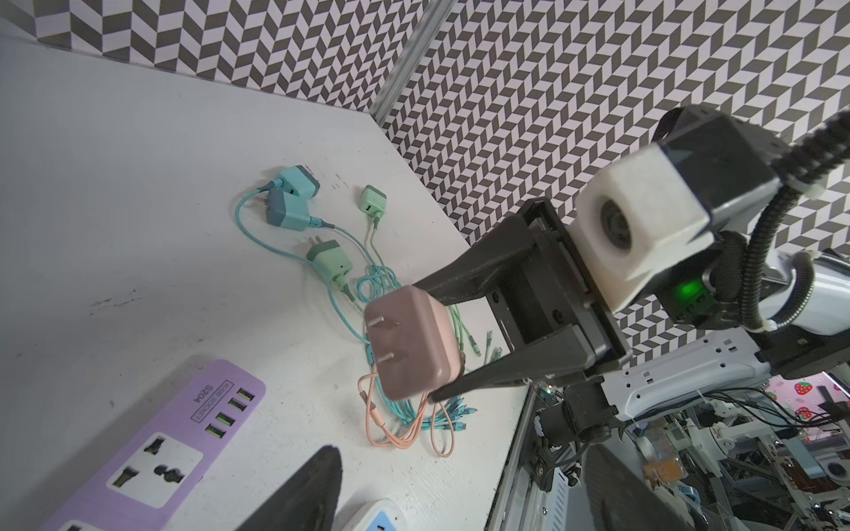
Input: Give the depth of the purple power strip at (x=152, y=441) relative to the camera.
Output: approx. 0.203 m
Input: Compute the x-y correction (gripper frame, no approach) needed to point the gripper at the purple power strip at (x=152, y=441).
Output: 0.209 m to the left, 0.088 m down
